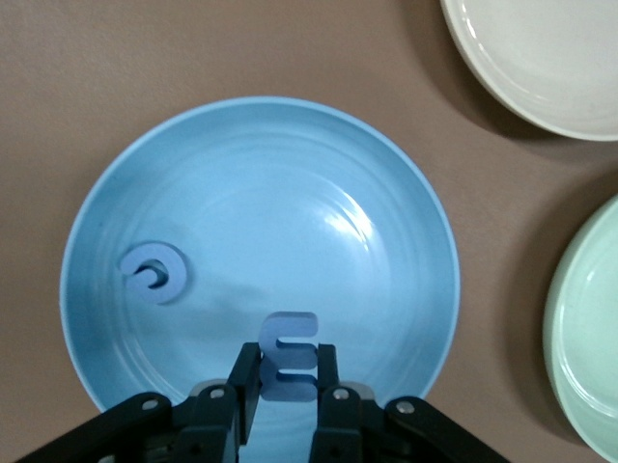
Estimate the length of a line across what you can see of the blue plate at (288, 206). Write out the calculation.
Real span ≈ 18.9 cm
Opposite edges: (65, 255), (455, 248)
Span in pixels = √((455 - 65)² + (255 - 248)²) = 390 px
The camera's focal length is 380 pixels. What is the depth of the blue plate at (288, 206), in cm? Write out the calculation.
Depth = focal length · real span / span in pixels = 380 · 18.9 / 390 = 18.4 cm
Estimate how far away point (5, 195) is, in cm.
18.8
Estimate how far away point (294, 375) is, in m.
0.149
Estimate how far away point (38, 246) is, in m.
0.192
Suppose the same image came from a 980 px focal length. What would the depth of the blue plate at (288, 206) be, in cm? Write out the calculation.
Depth = focal length · real span / span in pixels = 980 · 18.9 / 390 = 47.5 cm
